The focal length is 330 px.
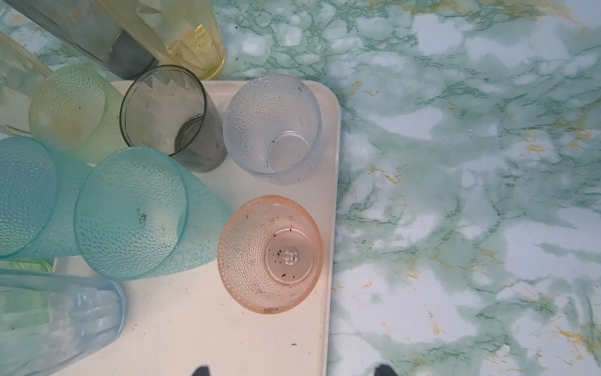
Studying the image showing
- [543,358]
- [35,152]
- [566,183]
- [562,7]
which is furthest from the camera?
[562,7]

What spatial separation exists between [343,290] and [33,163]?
24.9 cm

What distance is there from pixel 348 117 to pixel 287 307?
180 mm

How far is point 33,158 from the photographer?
8.79 inches

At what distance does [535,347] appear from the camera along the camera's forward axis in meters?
0.26

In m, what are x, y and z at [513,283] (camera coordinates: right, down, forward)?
(0.170, 0.072, 0.272)

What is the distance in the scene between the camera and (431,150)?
30.3 cm

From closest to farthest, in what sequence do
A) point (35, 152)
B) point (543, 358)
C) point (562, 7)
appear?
point (35, 152) < point (543, 358) < point (562, 7)

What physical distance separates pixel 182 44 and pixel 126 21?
47 mm

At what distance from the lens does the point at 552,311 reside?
0.27 metres

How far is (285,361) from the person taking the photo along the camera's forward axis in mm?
281

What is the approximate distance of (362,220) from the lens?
29.9 cm

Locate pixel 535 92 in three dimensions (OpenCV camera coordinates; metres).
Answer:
(0.205, -0.078, 0.301)

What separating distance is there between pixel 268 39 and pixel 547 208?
29.3cm

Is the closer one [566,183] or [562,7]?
[566,183]

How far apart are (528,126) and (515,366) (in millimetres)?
185

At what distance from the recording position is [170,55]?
11.27 inches

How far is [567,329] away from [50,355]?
0.38 metres

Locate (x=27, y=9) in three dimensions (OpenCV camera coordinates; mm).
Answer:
(-203, -124, 244)

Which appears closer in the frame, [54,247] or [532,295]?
[54,247]

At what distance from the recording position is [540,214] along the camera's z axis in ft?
0.92

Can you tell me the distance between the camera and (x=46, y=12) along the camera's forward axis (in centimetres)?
24.8

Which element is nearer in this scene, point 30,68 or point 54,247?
point 54,247
